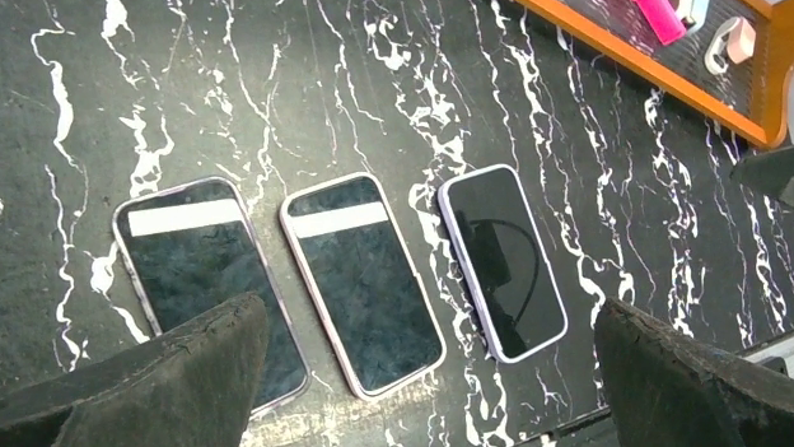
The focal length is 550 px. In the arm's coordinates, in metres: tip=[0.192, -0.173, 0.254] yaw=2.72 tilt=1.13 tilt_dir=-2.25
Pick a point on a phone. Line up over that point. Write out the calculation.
Phone: at (337, 219)
Going straight down, the gripper lands at: (257, 332)
Gap right in the picture ≈ 0.047 m
Gap up in the picture ≈ 0.077 m
Picture right, in the arm's axes = (cos(yaw), sin(yaw)) = (cos(2.72), sin(2.72)) = (-0.912, 0.409)
Picture up, in the arm's axes = (-sin(yaw), cos(yaw)) = (-0.409, -0.912)
Move = gap right · picture right + gap up · picture up = 0.047 · (-0.912, 0.409) + 0.077 · (-0.409, -0.912) = (-0.074, -0.051) m
New position = tip + move = (0.192, -0.173) + (-0.074, -0.051) = (0.118, -0.224) m
Distance to move = √((-0.074)² + (-0.051)²) = 0.090 m
Lined up already (within 0.02 m)? 0.090 ≥ 0.02, so no
